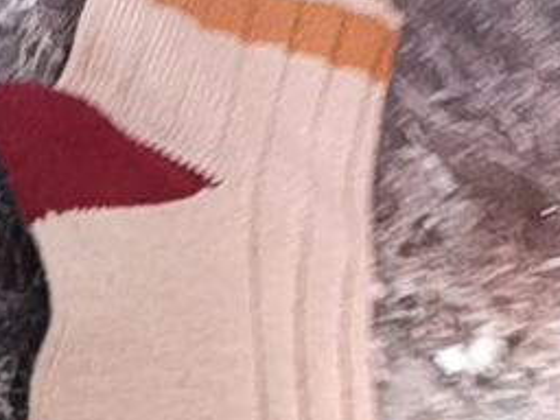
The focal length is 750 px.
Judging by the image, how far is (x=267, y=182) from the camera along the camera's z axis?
0.585 feet

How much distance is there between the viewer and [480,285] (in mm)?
183

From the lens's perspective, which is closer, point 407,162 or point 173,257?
point 173,257

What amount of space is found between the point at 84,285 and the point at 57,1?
8.4 centimetres

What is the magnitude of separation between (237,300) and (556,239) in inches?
3.53

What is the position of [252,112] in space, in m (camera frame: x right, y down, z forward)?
(-0.006, -0.024, 0.185)

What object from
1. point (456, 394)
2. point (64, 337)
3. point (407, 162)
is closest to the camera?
point (64, 337)

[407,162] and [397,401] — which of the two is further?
[407,162]

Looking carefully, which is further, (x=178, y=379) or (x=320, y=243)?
(x=320, y=243)

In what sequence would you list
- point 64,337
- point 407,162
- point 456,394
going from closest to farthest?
point 64,337 → point 456,394 → point 407,162

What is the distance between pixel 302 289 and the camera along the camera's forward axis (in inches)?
6.75

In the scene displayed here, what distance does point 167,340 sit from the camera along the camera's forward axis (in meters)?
0.16

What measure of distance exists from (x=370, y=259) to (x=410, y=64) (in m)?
0.06

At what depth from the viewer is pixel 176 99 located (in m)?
0.18

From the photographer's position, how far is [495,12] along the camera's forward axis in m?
0.22

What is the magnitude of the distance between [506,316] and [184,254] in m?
0.08

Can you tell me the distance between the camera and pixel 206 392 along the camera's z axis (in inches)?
6.17

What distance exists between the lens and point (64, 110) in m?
0.15

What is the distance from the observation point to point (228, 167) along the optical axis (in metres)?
0.18

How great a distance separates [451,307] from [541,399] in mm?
32

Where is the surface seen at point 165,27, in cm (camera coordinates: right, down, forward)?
(-2.8, -4.6, 18.5)

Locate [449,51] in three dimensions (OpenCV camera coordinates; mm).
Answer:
(49, -45, 210)

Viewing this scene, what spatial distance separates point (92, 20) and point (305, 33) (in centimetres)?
5.4
